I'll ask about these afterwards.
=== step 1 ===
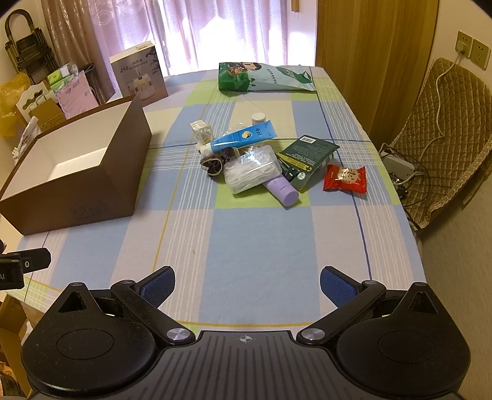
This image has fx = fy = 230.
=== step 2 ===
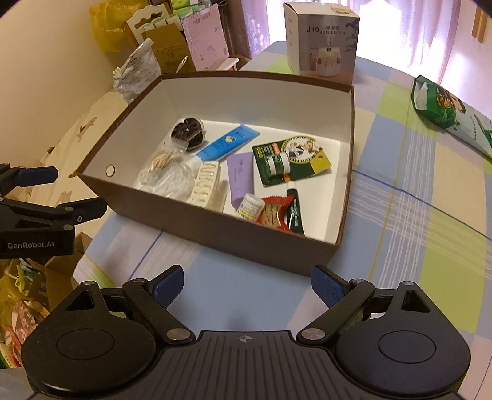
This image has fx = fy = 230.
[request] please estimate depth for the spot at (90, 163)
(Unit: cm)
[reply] 28.6 cm
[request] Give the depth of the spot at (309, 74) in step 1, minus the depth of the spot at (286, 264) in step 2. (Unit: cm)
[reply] 39.8 cm
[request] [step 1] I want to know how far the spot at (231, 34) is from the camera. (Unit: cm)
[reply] 124.8 cm
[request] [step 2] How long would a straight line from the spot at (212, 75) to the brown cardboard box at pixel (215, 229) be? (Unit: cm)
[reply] 27.2 cm
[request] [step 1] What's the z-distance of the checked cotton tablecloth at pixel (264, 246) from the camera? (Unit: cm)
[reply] 32.1 cm
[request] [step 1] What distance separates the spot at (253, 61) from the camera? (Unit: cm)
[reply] 142.1 cm
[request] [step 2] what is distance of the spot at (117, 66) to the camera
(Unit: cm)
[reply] 121.4 cm
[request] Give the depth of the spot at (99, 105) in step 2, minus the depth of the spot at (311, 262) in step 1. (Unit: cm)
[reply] 90.0 cm
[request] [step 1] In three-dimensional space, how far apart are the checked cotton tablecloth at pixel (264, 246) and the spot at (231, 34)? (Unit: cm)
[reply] 159.2 cm
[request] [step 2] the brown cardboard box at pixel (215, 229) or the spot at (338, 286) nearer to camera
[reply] the spot at (338, 286)
